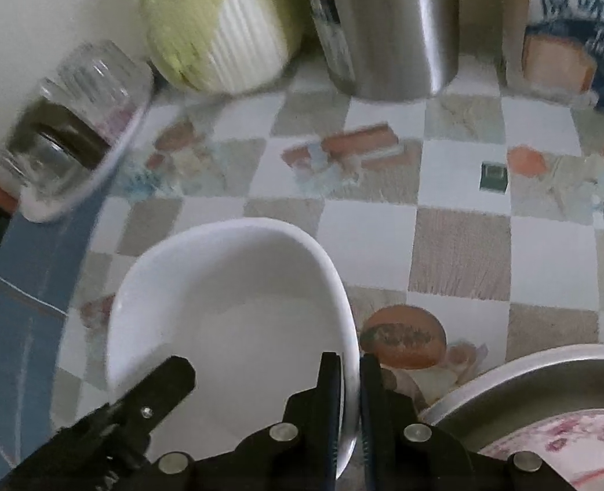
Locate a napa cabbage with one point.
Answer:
[217,23]

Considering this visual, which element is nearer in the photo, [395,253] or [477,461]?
[477,461]

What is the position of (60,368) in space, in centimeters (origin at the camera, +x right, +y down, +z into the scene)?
(-25.0, 11.7, 28.4)

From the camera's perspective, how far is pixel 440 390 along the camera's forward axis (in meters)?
0.187

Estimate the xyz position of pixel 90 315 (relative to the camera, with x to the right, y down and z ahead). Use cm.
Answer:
(-20.6, 6.2, 29.5)

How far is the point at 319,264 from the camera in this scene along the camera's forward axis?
0.129 meters

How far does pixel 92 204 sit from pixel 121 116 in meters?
0.126

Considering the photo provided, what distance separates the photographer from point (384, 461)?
0.214 ft

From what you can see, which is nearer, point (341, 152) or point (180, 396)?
point (180, 396)

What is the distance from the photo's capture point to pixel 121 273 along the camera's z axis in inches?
11.82

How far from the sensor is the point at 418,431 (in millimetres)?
71

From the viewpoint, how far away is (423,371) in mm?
194

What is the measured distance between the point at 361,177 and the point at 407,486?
228 mm

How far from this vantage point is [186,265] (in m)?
0.159

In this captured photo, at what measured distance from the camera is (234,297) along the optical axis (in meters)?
0.179

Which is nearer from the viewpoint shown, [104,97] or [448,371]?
[448,371]

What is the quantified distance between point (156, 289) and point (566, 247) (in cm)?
24.9

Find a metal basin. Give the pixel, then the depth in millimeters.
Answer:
(570,371), 117 millimeters

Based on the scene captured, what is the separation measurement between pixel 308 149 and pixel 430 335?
0.579 feet
